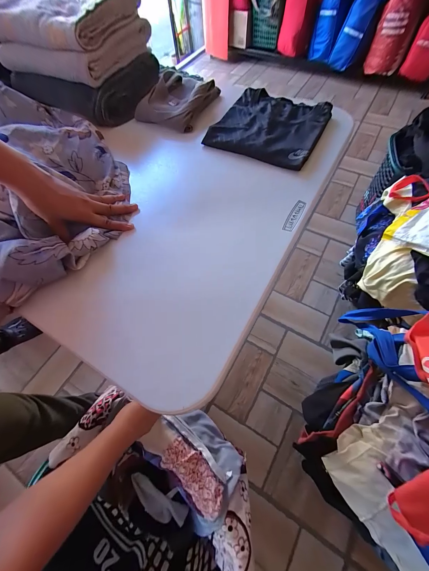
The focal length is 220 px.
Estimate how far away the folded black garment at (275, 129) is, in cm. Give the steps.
Endpoints: (211, 125), (311, 154)
True span ≈ 23.3 cm
Span in pixels = √((311 − 211)² + (154 − 125)²) = 104 px
Distance from the camera = focal length × true span / span in pixels = 220 × 23.3 / 104 = 49.3 cm
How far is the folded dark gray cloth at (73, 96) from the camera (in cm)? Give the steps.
Endpoints: (12, 87), (159, 65)
True span ≈ 40.4 cm
Span in pixels = √((159 − 12)² + (87 − 65)²) = 149 px
Distance from the camera = focal length × true span / span in pixels = 220 × 40.4 / 149 = 59.7 cm
